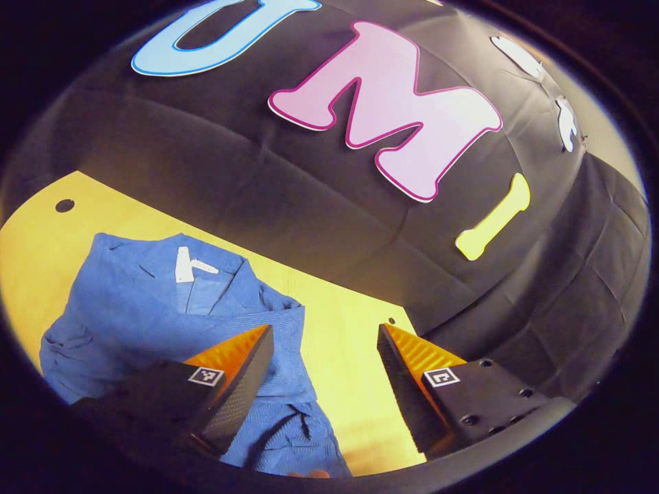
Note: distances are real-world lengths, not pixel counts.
Euclidean point <445, 211>–point <486, 261>: 23.1 cm.
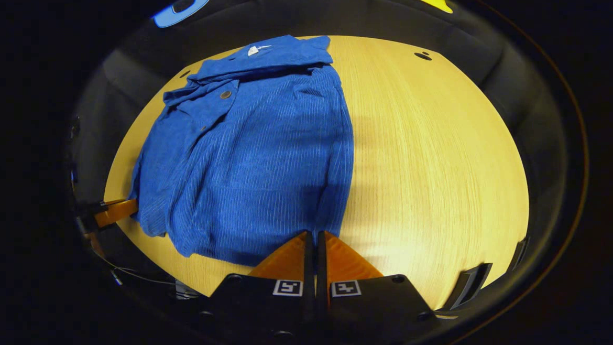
Euclidean point <399, 96>–point <349, 238>: 24.6 cm.
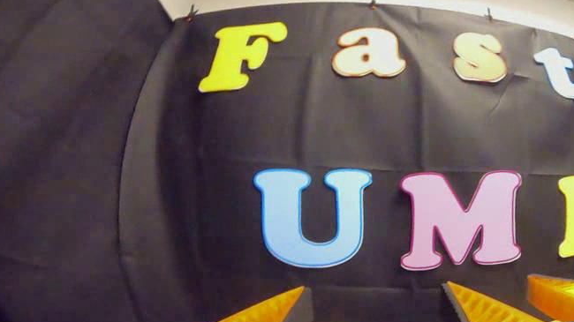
Euclidean point <249, 175>–point <323, 4>: 76.8 cm.
